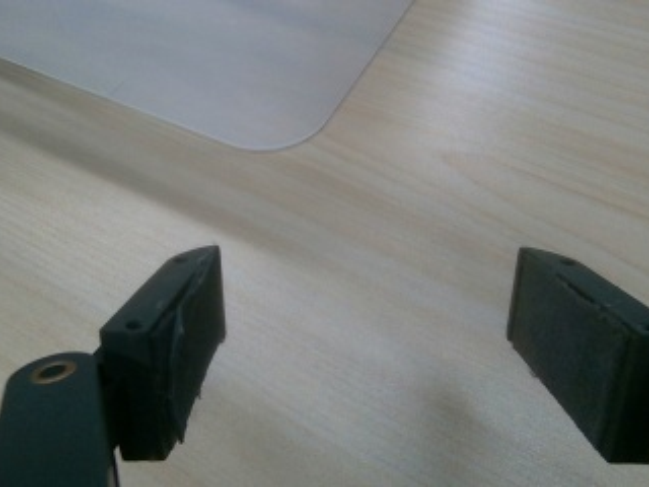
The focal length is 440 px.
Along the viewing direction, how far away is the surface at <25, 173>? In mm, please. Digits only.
168
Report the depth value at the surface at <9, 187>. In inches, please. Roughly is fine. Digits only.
6
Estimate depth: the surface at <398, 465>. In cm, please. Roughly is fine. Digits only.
12
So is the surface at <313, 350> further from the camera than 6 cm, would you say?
yes
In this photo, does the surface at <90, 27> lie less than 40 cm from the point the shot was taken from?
yes
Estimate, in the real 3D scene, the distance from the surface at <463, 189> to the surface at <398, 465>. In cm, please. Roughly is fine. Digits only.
10
